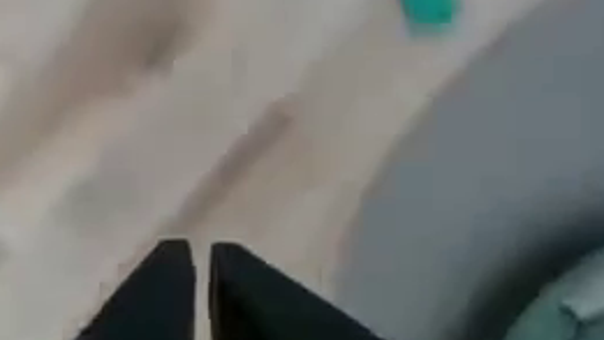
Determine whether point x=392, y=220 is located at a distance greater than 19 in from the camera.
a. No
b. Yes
a. No
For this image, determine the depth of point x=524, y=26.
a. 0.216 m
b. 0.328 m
b. 0.328 m
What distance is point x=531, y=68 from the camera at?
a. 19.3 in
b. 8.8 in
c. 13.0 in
c. 13.0 in
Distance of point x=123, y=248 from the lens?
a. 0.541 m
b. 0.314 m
b. 0.314 m
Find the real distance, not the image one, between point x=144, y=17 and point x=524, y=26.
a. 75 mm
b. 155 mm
b. 155 mm
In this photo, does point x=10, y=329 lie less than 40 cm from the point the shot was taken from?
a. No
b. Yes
b. Yes
